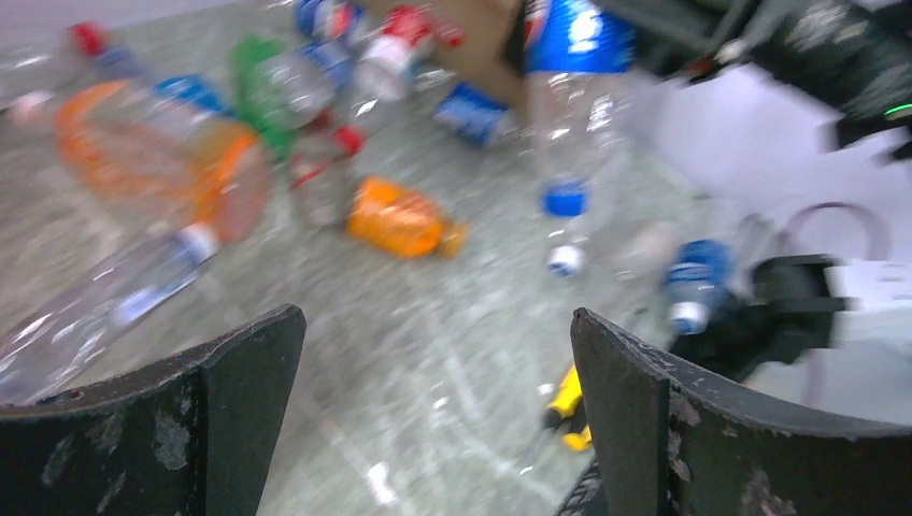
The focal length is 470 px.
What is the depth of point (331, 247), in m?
0.462
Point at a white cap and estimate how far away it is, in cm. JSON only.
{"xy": [688, 314], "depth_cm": 50.9}
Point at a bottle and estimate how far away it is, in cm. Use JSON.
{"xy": [58, 341], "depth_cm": 31.6}
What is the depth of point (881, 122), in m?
0.273
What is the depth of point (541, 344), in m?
0.472
